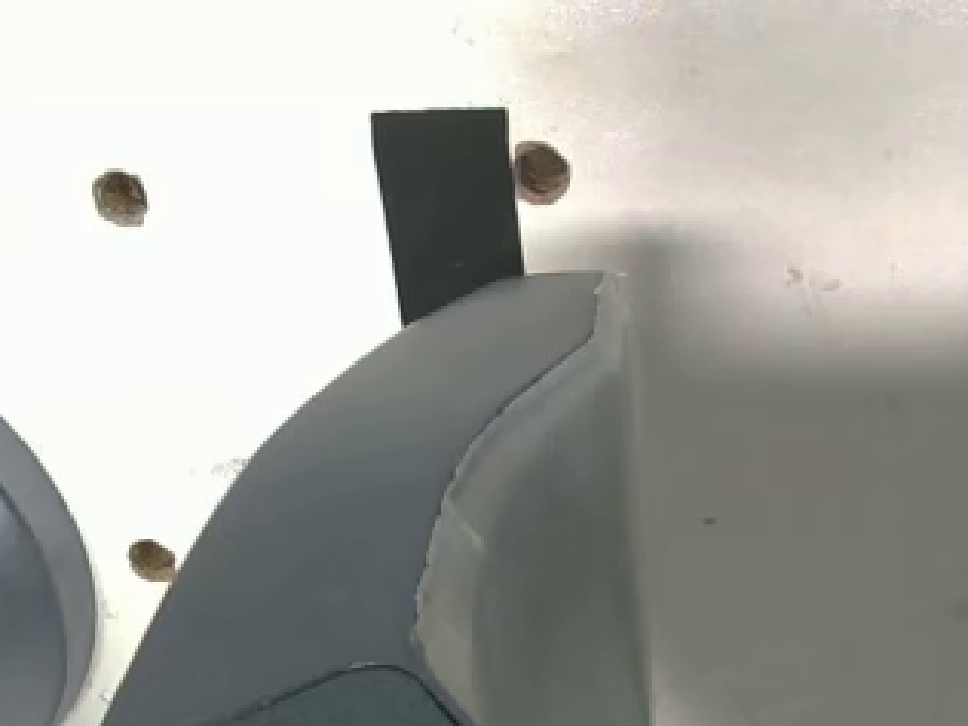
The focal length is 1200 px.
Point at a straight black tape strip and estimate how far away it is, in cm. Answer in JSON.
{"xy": [442, 209], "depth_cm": 17.7}
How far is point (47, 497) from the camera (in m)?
0.203
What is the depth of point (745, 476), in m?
0.194
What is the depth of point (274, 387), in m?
0.193
